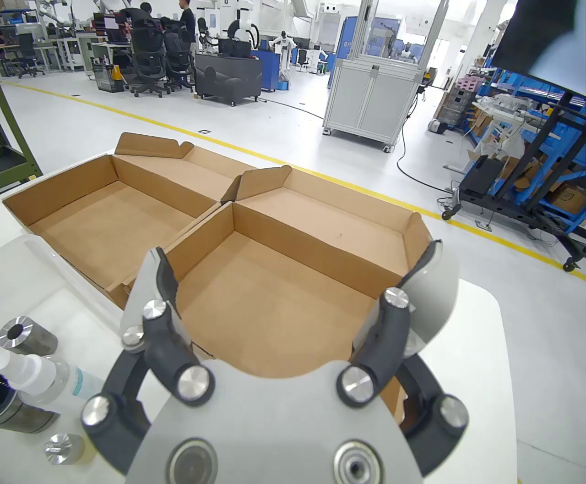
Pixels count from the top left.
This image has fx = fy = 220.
* **farther from viewpoint the surface at (123, 201) vs the surface at (258, 61):** The surface at (258, 61)
* **extra camera distance the surface at (184, 100) compared to the surface at (396, 160):** 0.94 m
* **depth to the surface at (280, 60):** 3.96 m
* **measured depth of the surface at (375, 255):** 0.35 m
* **line length the surface at (280, 121) to the surface at (396, 160):** 1.60 m
* **the surface at (280, 121) depth from viewpoint:** 2.96 m
